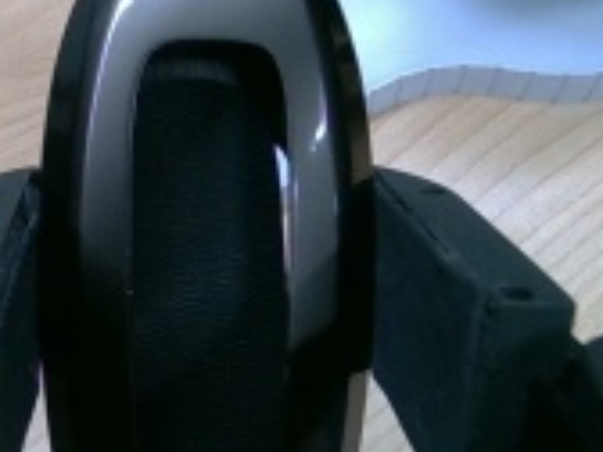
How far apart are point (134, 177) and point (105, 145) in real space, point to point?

0.5 centimeters.

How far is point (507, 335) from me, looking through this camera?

7.9 centimeters.

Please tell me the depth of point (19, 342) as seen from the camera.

8.5 centimeters.

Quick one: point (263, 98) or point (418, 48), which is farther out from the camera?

Point (418, 48).

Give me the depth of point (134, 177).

9.3 centimeters.

